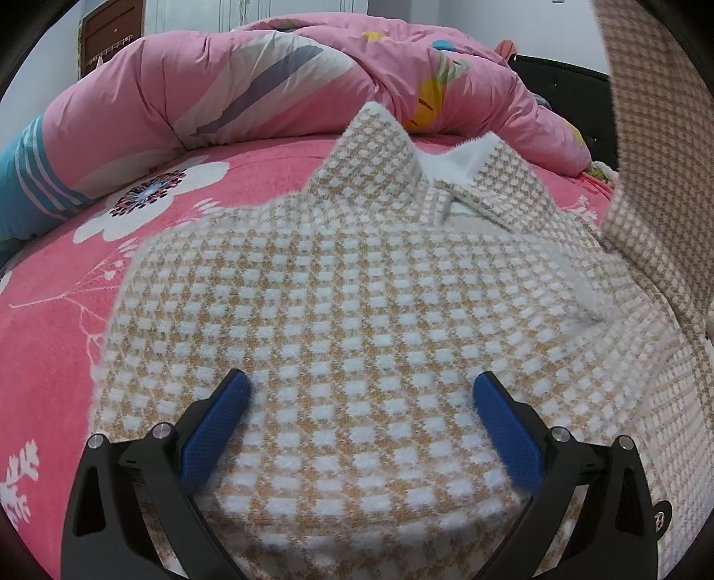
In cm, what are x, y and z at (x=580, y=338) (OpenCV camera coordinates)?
(12.2, 2.2, 11.1)

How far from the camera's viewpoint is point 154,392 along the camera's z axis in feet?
0.324

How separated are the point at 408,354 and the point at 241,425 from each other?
0.080 m

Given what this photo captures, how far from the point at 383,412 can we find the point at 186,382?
0.090 metres

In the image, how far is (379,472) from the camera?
0.087 meters

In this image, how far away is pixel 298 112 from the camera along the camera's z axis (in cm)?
37.9

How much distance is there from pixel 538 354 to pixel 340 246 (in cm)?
12.6

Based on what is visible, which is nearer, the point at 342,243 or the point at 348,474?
the point at 348,474

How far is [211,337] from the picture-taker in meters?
0.121

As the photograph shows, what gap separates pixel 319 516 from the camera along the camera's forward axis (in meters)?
0.072

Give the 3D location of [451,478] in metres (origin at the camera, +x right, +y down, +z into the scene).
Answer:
(0.036, 0.067, 0.082)

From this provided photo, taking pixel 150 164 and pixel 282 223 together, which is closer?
pixel 282 223

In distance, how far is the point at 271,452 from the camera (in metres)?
0.094

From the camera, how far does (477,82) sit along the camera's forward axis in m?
0.377

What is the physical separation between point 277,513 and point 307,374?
62 millimetres

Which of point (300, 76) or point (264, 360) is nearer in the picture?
point (264, 360)

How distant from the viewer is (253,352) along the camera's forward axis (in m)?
0.120
